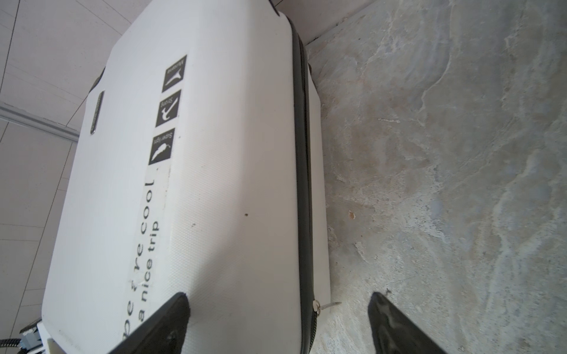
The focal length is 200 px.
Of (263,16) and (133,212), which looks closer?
(133,212)

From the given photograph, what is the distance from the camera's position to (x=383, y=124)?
267mm

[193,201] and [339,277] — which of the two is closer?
[193,201]

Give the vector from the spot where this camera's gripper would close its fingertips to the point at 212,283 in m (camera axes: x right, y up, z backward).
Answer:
(-0.030, 0.006, -0.008)

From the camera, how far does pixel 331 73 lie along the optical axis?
0.33 metres

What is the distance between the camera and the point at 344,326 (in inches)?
9.36

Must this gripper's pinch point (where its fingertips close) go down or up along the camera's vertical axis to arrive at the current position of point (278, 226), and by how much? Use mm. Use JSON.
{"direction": "up", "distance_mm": 28}

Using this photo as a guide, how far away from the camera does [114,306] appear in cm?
13.1

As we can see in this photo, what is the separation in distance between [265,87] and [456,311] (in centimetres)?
25.8

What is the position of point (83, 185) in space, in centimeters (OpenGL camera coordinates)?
(-21.2, 0.6, -22.3)

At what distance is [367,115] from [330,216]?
14.4 centimetres

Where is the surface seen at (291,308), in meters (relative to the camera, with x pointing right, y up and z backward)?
(0.013, -0.074, -0.135)

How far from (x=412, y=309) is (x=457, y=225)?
9.3 cm

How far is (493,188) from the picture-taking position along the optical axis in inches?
7.64

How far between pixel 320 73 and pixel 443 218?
0.903 ft

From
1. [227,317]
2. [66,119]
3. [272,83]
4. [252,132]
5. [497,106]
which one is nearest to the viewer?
[227,317]

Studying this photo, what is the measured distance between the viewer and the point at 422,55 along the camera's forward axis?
0.26 metres

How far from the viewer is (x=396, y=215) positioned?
23.5cm

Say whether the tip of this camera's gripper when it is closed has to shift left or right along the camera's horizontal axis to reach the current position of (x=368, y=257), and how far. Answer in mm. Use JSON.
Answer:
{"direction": "right", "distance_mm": 117}

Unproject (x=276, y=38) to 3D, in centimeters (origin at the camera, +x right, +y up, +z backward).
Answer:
(0.3, 12.7, -17.7)

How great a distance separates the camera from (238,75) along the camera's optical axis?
135mm

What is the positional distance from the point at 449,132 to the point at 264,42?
22.2 cm

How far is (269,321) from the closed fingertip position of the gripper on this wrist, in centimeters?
3.3

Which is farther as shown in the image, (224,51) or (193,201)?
(224,51)

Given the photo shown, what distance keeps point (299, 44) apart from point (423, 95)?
0.17 meters

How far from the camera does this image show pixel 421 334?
6.5 cm

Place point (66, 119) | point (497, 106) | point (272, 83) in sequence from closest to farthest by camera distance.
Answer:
point (272, 83) → point (497, 106) → point (66, 119)
